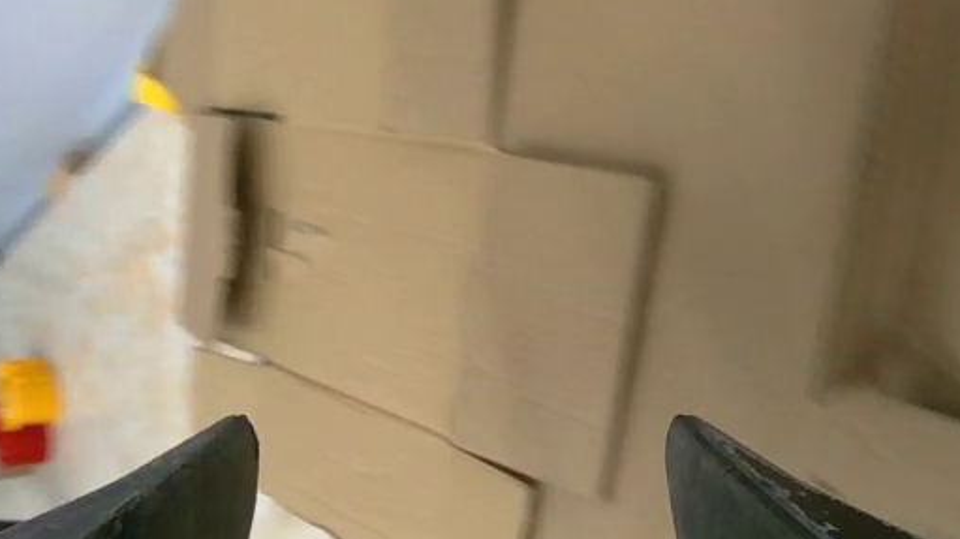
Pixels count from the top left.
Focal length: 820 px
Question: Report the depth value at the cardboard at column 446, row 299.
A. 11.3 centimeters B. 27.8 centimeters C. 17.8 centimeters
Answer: B

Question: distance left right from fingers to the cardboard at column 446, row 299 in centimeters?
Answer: left 0.9 centimeters

